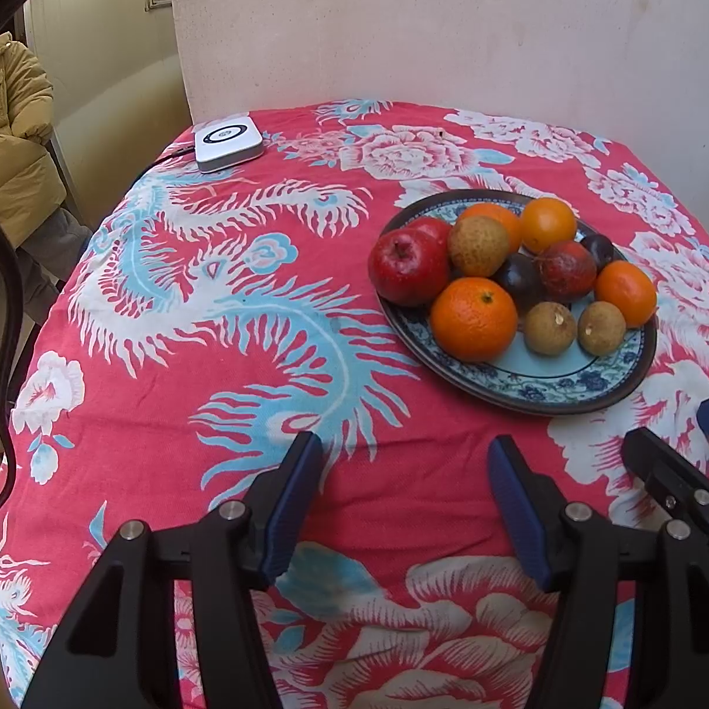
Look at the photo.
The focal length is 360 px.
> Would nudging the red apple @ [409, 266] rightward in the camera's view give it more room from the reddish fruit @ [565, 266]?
no
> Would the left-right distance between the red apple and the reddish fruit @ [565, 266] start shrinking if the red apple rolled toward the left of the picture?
no
